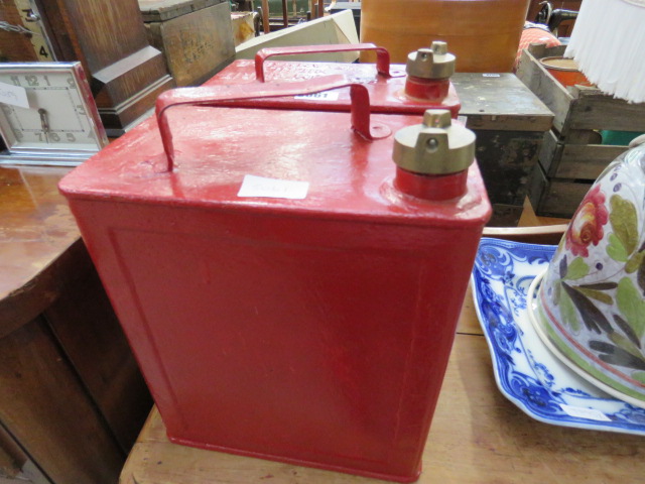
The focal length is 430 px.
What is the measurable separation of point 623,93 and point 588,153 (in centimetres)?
81

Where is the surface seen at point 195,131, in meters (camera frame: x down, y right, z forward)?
(-0.13, -0.15, 0.49)

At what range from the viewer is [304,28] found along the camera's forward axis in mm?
1835

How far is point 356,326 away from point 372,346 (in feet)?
0.11

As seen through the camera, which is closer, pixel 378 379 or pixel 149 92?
pixel 378 379

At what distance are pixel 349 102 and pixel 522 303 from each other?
0.47 m

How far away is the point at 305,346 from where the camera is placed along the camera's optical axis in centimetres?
46

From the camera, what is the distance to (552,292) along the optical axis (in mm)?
656

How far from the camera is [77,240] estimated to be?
57 centimetres

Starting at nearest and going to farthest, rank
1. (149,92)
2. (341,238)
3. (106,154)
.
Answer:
1. (341,238)
2. (106,154)
3. (149,92)

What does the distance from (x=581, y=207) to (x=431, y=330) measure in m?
0.37

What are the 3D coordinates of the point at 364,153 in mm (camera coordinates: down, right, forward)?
(-88, 42, 433)

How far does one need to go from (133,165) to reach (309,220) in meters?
0.19

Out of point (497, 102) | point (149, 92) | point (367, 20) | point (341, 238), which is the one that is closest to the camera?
point (341, 238)

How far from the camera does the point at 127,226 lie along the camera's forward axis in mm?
393

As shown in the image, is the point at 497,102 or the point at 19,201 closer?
the point at 19,201

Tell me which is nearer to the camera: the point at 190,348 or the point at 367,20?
the point at 190,348

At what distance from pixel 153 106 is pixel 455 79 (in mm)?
889

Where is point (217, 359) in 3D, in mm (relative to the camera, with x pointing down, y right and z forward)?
(135, -121, 500)

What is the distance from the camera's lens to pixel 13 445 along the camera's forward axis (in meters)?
0.57

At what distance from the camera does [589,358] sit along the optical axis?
597 mm

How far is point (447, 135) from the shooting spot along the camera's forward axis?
33 cm

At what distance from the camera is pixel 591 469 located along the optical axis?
0.57 m
